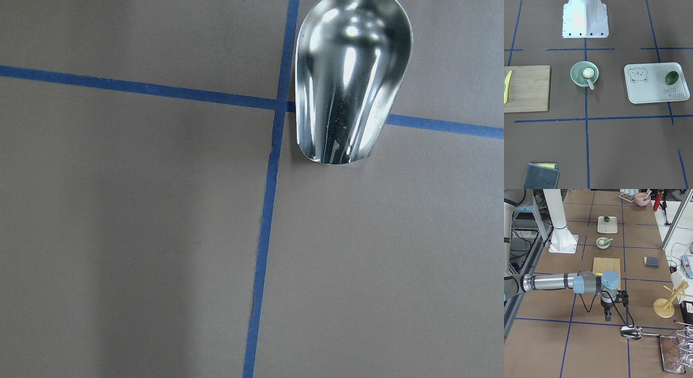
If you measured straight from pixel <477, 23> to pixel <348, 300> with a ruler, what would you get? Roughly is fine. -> 295 millimeters.
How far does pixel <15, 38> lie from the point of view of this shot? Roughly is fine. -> 334 millimeters.
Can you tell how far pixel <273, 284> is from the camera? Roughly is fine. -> 350 millimeters.
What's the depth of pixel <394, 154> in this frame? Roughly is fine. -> 350 millimeters.
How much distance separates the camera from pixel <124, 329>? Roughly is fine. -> 346 millimeters.
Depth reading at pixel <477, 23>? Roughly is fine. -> 349 millimeters.
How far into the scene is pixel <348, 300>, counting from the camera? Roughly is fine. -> 353 millimeters.
